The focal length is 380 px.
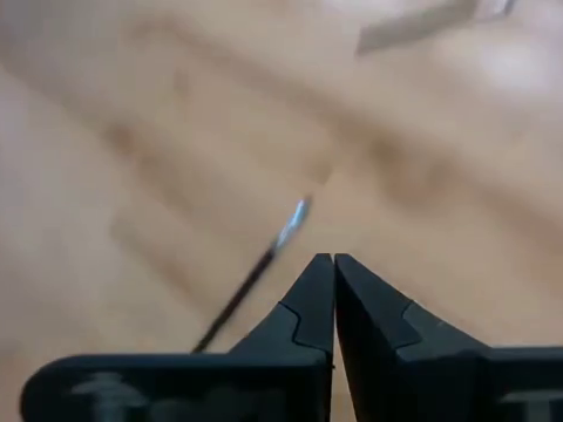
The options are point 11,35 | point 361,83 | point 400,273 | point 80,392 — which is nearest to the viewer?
point 80,392

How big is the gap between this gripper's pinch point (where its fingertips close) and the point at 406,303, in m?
0.037

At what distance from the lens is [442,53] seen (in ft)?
0.982

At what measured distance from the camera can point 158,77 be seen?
1.099 ft

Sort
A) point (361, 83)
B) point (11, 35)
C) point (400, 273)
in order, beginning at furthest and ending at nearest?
point (11, 35)
point (361, 83)
point (400, 273)

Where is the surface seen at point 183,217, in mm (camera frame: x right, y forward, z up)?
(-70, 279, -5)

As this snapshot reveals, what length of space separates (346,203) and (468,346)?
0.681ft

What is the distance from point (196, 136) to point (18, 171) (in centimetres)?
14.9

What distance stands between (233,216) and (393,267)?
0.376 ft

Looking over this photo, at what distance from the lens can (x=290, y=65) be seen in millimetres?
319

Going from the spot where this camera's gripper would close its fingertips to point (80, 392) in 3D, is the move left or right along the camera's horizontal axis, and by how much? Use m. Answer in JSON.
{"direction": "left", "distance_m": 0.035}

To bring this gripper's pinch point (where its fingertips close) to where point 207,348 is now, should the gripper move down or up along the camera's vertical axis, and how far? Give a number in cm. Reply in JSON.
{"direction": "down", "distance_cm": 6.8}

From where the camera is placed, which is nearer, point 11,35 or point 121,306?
point 121,306

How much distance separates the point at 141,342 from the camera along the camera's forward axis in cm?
25.0

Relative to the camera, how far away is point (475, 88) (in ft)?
0.927

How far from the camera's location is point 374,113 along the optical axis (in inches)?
11.35

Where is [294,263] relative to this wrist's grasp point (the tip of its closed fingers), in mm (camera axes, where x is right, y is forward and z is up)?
(-7, 145, -17)

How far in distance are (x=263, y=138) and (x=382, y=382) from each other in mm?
247

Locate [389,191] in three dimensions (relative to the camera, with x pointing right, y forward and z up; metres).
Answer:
(0.076, 0.262, 0.014)

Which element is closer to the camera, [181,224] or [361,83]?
[181,224]

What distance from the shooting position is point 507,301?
0.223 m

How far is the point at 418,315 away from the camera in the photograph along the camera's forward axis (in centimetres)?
6.9

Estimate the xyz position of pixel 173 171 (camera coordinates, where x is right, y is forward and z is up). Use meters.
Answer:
(-0.082, 0.296, 0.030)

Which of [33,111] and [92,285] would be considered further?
[33,111]

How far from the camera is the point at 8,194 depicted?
0.311 meters

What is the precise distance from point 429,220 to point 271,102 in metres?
0.153

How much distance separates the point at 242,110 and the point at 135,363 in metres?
0.289
